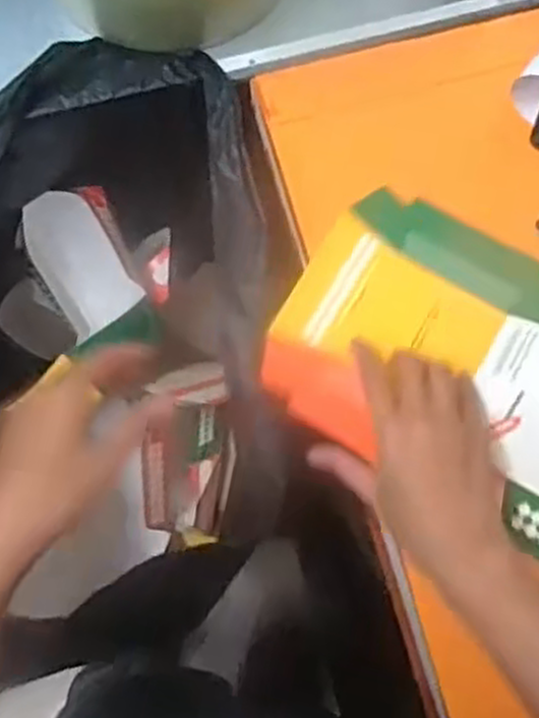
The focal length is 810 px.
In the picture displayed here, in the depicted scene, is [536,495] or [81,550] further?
[81,550]

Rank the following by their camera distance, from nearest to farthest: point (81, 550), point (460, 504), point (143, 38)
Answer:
point (460, 504)
point (143, 38)
point (81, 550)

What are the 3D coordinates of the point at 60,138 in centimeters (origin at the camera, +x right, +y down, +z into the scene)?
(-18.7, -19.8, 69.6)

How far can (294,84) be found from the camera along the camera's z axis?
59.3 centimetres

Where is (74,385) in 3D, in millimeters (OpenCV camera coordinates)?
(-100, 12, 415)

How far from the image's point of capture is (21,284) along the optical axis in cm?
84.3

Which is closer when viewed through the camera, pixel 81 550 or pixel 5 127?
pixel 5 127

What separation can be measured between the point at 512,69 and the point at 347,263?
0.192 m

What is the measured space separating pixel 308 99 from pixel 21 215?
11.32 inches

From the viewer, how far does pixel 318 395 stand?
54.4 cm

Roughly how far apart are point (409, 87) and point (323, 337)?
20.1 cm

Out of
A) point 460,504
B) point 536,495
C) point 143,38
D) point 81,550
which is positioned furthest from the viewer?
point 81,550

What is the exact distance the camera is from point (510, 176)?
57.2cm

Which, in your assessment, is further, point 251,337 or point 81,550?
point 81,550

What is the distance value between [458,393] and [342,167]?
18.6 cm

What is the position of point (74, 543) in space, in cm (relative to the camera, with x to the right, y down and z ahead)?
(-17.4, 15.9, 74.0)

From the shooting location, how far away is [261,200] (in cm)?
56.9

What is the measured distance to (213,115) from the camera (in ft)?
1.919

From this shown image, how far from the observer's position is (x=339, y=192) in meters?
0.573

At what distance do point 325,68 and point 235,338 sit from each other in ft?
0.725

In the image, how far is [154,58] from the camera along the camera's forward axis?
0.600m

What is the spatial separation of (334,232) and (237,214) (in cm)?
7.0

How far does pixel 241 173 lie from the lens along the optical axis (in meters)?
0.573
